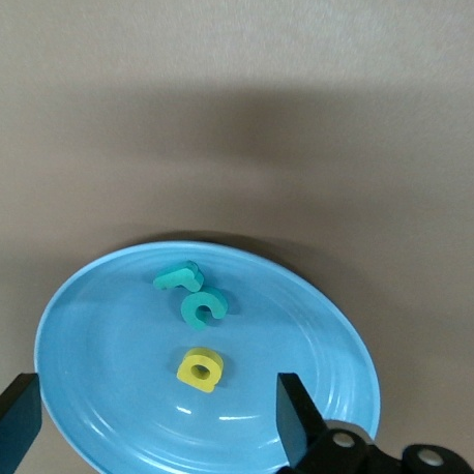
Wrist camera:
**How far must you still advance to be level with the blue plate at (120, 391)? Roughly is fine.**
That'd be 9 centimeters.

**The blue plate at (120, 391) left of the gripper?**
Yes

